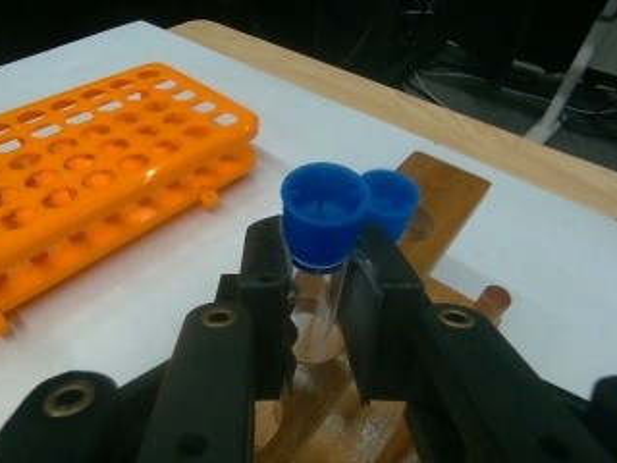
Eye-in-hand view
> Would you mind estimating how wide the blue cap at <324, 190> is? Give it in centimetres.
~1.3 centimetres
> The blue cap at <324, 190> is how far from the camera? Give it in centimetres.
~7.7 centimetres
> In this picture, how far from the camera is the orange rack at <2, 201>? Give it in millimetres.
~224 millimetres
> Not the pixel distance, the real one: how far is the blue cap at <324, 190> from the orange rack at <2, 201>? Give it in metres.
~0.213 metres
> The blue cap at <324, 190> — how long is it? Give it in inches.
~0.8 inches
